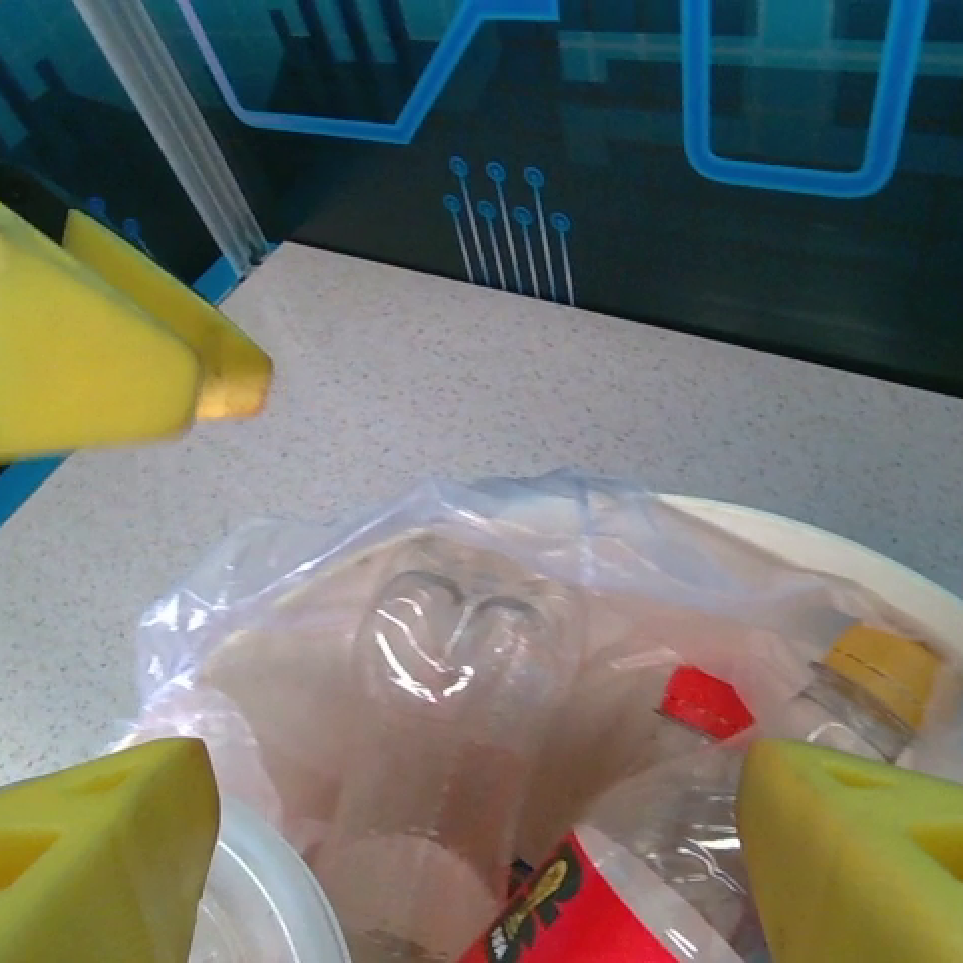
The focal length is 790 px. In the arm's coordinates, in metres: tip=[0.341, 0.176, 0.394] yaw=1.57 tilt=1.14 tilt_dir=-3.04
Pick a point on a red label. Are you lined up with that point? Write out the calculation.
Red label: pixel (614, 905)
Going straight down, the gripper lands at: (581, 935)
Error right in the image ≈ 0.008 m
Error up in the image ≈ 0.006 m
Image right, in the arm's axes = (cos(yaw), sin(yaw)) = (cos(1.57), sin(1.57)) = (0.001, 1.000)
Image up, in the arm's axes = (-sin(yaw), cos(yaw)) = (-1.000, 0.001)
Move = error right × image right + error up × image up = 0.008 × (0.001, 1.000) + 0.006 × (-1.000, 0.001) = (-0.006, 0.008) m
Target = tip + move = (0.341, 0.176) + (-0.006, 0.008) = (0.335, 0.184) m
Distance to move = √((-0.006)² + 0.008²) = 0.010 m
Lined up (within 0.02 m)? 0.010 < 0.02, so yes
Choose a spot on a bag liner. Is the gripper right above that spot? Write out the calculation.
Bag liner: pixel (518, 516)
Going straight down, the gripper lands at: (581, 935)
Error right in the image ≈ -0.003 m
Error up in the image ≈ 0.094 m
Image right, in the arm's axes = (cos(yaw), sin(yaw)) = (cos(1.57), sin(1.57)) = (0.001, 1.000)
Image up, in the arm's axes = (-sin(yaw), cos(yaw)) = (-1.000, 0.001)
Move = error right × image right + error up × image up = -0.003 × (0.001, 1.000) + 0.094 × (-1.000, 0.001) = (-0.094, -0.003) m
Target = tip + move = (0.341, 0.176) + (-0.094, -0.003) = (0.247, 0.173) m
Distance to move = √((-0.094)² + (-0.003)²) = 0.094 m
Lined up (within 0.02 m)? 0.094 ≥ 0.02, so no
